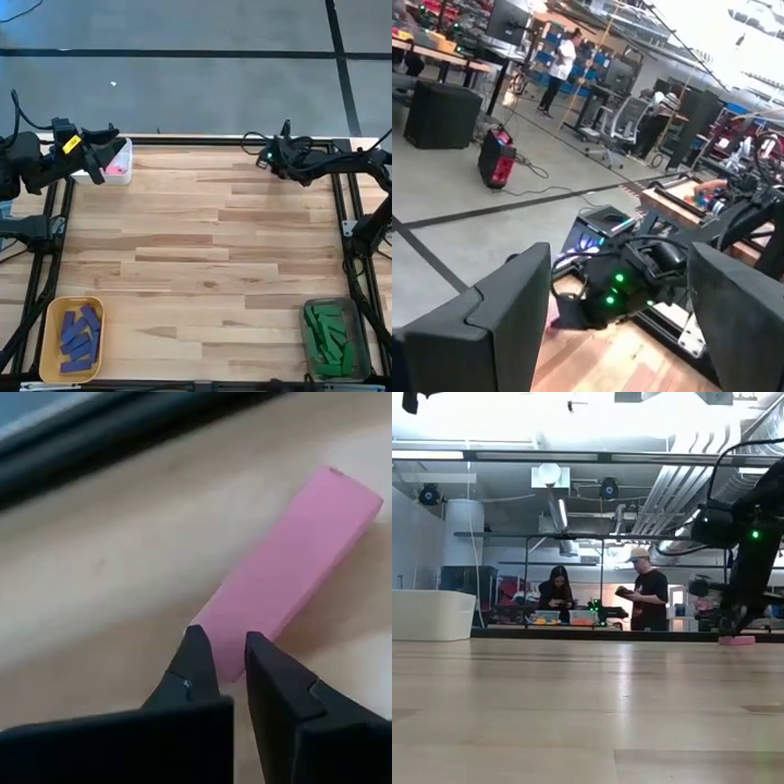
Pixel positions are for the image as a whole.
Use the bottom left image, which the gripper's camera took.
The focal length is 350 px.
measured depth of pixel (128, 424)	5 inches
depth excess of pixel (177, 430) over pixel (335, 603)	1 inch
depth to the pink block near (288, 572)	4 inches
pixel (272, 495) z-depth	5 inches
